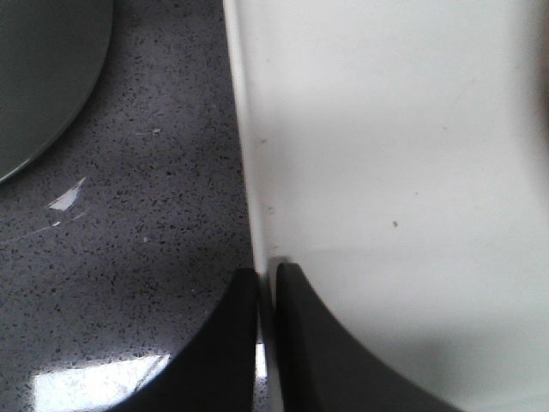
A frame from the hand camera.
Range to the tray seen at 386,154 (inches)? 5.8 in
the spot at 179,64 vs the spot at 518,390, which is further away the spot at 179,64
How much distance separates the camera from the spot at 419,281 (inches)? 5.6 in
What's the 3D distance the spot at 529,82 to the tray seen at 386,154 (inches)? 2.5 in
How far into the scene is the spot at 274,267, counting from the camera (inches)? 5.5 in
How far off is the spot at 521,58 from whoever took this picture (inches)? 6.2 in
